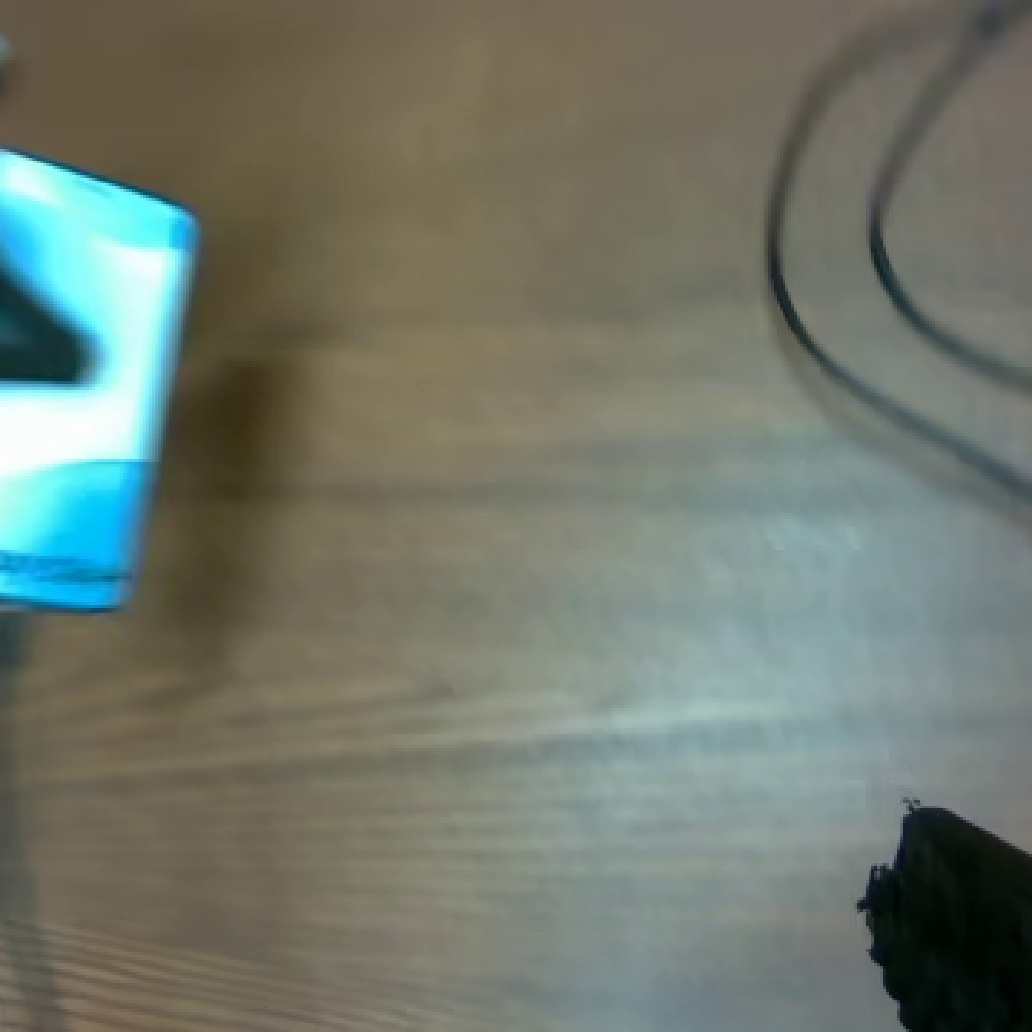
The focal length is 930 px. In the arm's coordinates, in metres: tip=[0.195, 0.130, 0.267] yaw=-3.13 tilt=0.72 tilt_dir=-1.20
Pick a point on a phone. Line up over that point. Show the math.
Phone: at (24, 485)
Going straight down, the gripper lands at: (666, 767)
Offset right in the image ≈ -0.199 m
Offset up in the image ≈ 0.093 m
Image right, in the arm's axes = (cos(yaw), sin(yaw)) = (cos(-3.13), sin(-3.13)) = (-1.000, -0.012)
Image up, in the arm's axes = (-sin(yaw), cos(yaw)) = (0.012, -1.000)
Move = offset right * image right + offset up * image up = -0.199 * (-1.000, -0.012) + 0.093 * (0.012, -1.000) = (0.200, -0.091) m
Target = tip + move = (0.195, 0.130) + (0.200, -0.091) = (0.395, 0.039) m
Length of the move = sqrt(0.200^2 + (-0.091)^2) = 0.220 m
Lined up before moving (within 0.02 m)? 0.220 >= 0.02, so no
